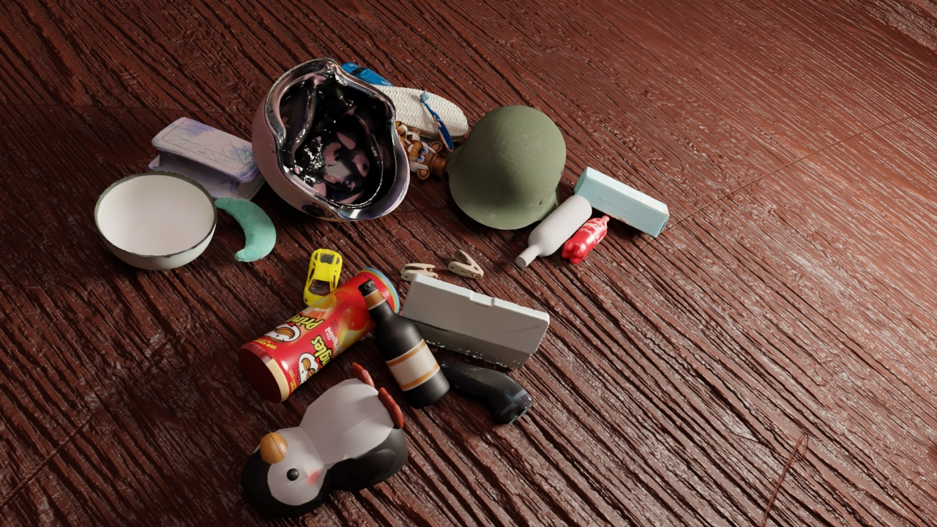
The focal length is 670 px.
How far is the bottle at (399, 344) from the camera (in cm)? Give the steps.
Edges: (364, 282), (434, 402)
Actual span parallel to the image plane ~ 18.6 cm
Apparent span = sqrt((434 - 364)**2 + (402 - 282)**2) = 139 px
Depth = focal length * actual span / apparent span = 670 * 18.6 / 139 = 89.7 cm
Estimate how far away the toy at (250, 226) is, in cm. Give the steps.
Edges: (237, 198), (259, 259)
Actual span parallel to the image plane ~ 9.7 cm
Apparent span = sqrt((259 - 237)**2 + (259 - 198)**2) = 65 px
Depth = focal length * actual span / apparent span = 670 * 9.7 / 65 = 100.0 cm
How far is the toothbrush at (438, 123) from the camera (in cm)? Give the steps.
Edges: (422, 93), (452, 150)
Actual span parallel to the image plane ~ 11.7 cm
Apparent span = sqrt((452 - 422)**2 + (150 - 93)**2) = 64 px
Depth = focal length * actual span / apparent span = 670 * 11.7 / 64 = 122.5 cm
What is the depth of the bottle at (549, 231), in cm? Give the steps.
Edges: (518, 266), (586, 199)
Actual span parallel to the image plane ~ 16.6 cm
Apparent span = sqrt((586 - 518)**2 + (266 - 199)**2) = 95 px
Depth = focal length * actual span / apparent span = 670 * 16.6 / 95 = 117.1 cm
